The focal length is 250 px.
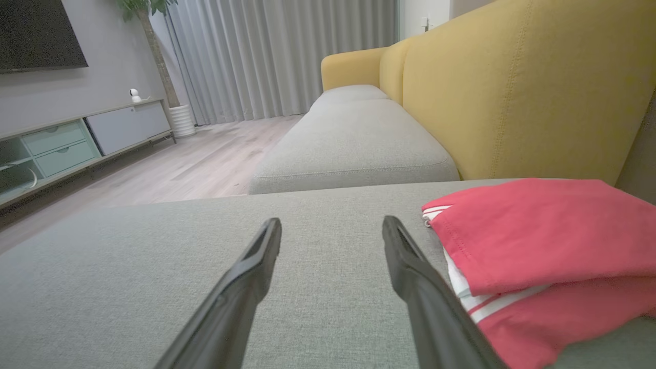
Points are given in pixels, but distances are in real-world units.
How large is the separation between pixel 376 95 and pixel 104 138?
2.272 meters

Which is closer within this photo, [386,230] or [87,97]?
[386,230]

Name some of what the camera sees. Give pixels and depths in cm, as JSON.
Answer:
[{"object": "garment", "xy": [542, 245], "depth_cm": 18.6}, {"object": "low cabinet", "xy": [66, 143], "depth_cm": 179.9}]

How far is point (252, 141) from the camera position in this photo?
2.547 meters

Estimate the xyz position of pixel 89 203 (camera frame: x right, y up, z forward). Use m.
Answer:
(-1.571, 0.014, 1.611)

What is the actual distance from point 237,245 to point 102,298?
0.487 ft

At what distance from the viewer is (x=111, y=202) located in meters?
1.568

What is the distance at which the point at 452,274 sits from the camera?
22.3 cm

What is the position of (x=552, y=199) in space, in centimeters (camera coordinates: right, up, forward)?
(19.8, 0.5, 21.8)

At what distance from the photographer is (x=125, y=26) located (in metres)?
2.642

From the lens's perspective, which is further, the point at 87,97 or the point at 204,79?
the point at 204,79

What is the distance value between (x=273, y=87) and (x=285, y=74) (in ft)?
0.831

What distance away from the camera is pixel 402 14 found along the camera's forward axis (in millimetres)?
2792

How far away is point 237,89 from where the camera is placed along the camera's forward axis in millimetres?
3600

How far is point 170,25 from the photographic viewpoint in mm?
3215

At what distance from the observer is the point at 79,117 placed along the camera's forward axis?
187.8 centimetres

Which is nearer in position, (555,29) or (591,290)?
(591,290)

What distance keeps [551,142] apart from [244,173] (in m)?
1.595
